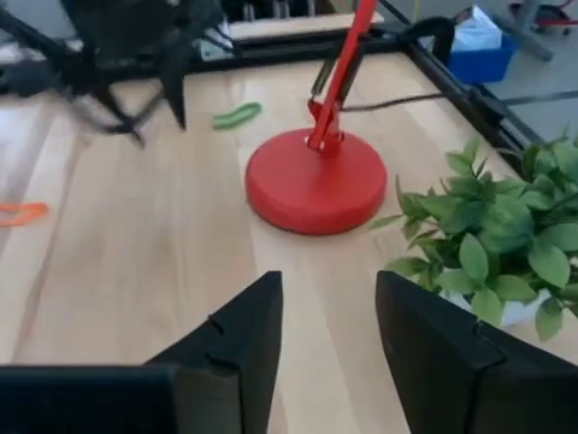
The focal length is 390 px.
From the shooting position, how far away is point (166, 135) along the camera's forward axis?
1.604ft

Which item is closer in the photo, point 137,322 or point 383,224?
point 137,322

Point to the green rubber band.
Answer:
[236, 117]

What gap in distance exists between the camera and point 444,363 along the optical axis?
0.223 feet

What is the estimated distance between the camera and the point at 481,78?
2132mm

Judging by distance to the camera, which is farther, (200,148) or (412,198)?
(200,148)

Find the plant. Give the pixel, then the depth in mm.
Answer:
[540, 229], 206 mm

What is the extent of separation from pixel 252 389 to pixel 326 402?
0.732ft

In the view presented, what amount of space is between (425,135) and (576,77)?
238.4 cm

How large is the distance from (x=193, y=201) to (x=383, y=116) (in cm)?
27.1

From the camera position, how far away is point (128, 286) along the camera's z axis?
33.5 centimetres

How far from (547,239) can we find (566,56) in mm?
2899

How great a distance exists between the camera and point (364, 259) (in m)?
0.349

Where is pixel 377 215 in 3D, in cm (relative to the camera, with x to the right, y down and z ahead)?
(8.7, -0.2, 38.6)

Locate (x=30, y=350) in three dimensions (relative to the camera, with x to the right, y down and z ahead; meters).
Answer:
(-0.198, 0.102, 0.296)

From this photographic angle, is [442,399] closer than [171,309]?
Yes

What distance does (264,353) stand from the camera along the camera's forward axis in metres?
0.076

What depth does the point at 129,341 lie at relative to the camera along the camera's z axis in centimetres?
30.0

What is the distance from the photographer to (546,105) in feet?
6.663
